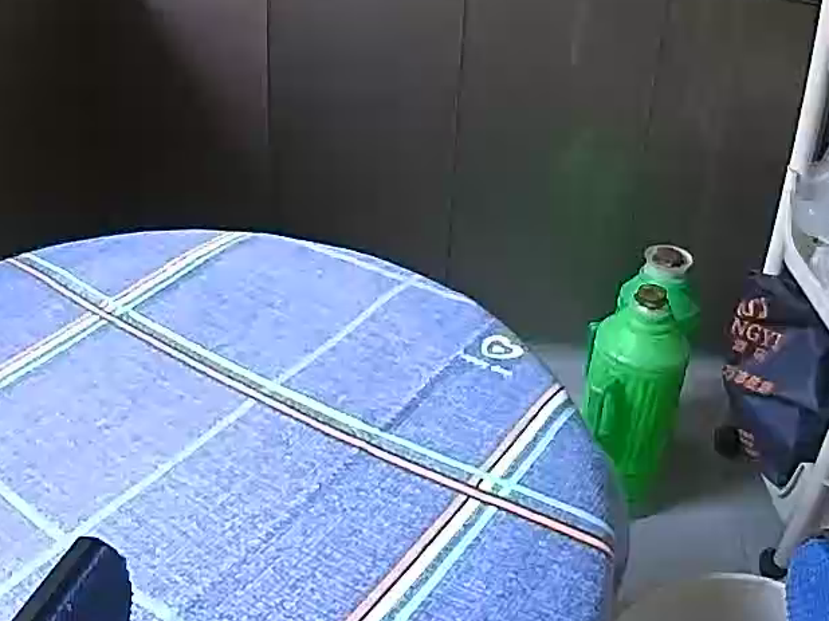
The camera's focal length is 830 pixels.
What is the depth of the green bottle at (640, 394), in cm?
113.9
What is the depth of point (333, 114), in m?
1.256
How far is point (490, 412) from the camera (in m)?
0.500
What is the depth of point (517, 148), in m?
1.278
